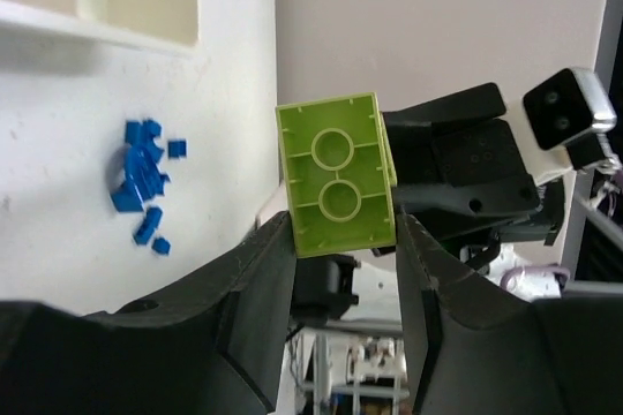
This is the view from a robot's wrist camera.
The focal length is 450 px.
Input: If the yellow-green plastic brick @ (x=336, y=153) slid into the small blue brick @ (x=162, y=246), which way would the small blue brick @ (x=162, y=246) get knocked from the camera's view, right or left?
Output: left
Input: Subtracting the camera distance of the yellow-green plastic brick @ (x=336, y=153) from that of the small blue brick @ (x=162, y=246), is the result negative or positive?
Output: positive
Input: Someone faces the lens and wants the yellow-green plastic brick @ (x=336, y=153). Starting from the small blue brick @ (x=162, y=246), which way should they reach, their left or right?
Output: left
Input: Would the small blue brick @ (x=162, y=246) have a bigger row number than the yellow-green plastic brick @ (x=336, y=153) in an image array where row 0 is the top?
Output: yes
